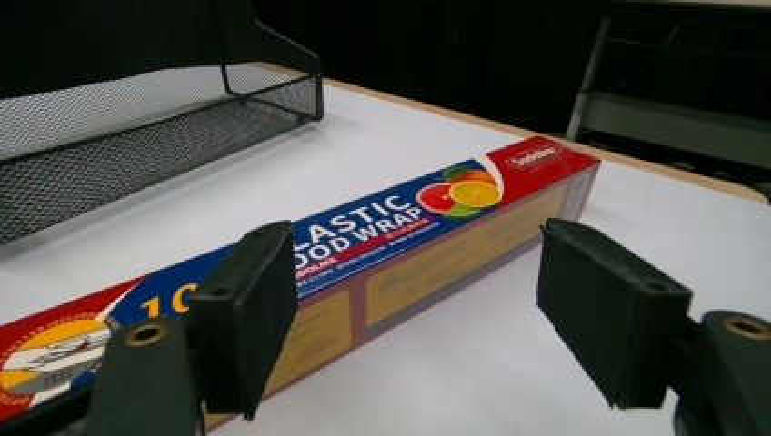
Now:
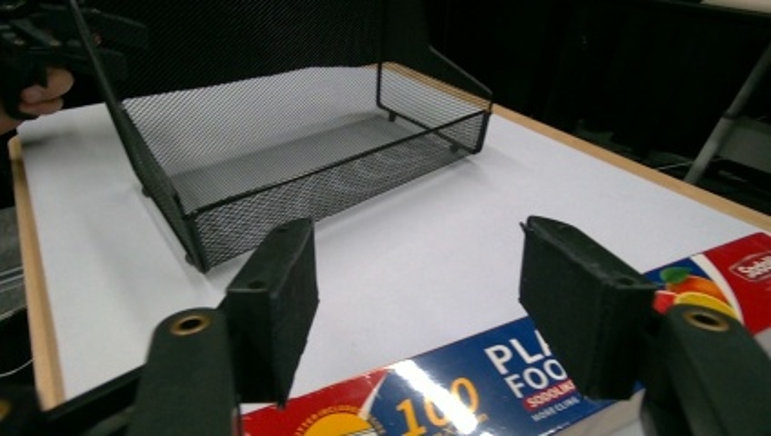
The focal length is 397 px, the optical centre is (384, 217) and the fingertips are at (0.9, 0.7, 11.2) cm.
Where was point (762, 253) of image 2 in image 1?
[537, 148]
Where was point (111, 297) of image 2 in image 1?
out of view
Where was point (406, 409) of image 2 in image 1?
[151, 305]
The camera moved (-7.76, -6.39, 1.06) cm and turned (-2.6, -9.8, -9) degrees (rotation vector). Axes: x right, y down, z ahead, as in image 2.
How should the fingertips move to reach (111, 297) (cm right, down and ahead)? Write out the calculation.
Same point in image 1: out of view, so can't triangulate
Estimated depth ≈ 26.6 cm
Right of the camera ≈ -18.5 cm
Down from the camera ≈ 5.4 cm
Offset = (right, down, depth) − fingertips = (-18.5, 5.4, 26.6) − (0.9, 0.7, 11.2) = (-19.4, 4.7, 15.4) cm
Between the fingers? no
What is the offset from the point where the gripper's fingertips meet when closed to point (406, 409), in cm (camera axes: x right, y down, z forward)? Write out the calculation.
Same point in image 1: (151, 305)
Lens distortion: small
Corrected for the turn = (151, 305) rotated by (2.6, 9.8, 9) degrees = (227, 251)
Shift in x = 227 − 406 = -179 px
Pixels from centre = 227 − 384 = -157 px
Depth = (focal length × move right − pixels from centre × move ahead) / shift = (397 × (-7.76) − (-157) × 1.06) / (-179) = (-3080.72 − (-166.42)) / (-179) = -2914.3 / (-179) = 16.3 cm
Right of the camera = (x − centre x) × depth / focal length = (406 − 384) × 16.3 / 397 = 0.9 cm
Down from the camera = (y − centre y) × depth / focal length = (409 − 217) × 16.3 / 397 = 7.9 cm
Offset = (right, down, depth) − fingertips = (0.9, 7.9, 16.3) − (0.9, 0.7, 11.2) = (0.0, 7.2, 5.1) cm
Between the fingers? no
